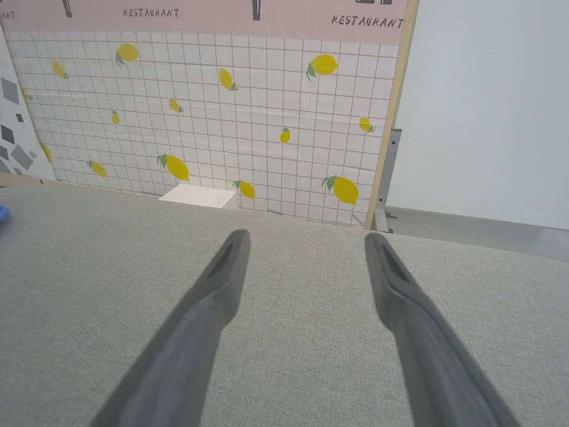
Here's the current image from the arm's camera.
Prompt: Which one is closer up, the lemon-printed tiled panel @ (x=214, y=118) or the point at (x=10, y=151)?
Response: The lemon-printed tiled panel @ (x=214, y=118).

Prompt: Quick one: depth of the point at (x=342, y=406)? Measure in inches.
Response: 8.5 in.

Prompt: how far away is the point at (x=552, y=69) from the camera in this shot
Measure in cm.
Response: 75.1 cm.

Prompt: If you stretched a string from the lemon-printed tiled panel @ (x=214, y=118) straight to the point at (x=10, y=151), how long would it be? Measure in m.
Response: 0.954 m.

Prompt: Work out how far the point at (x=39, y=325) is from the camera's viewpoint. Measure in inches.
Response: 10.7 in.

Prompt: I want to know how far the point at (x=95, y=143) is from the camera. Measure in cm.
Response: 107.7 cm.

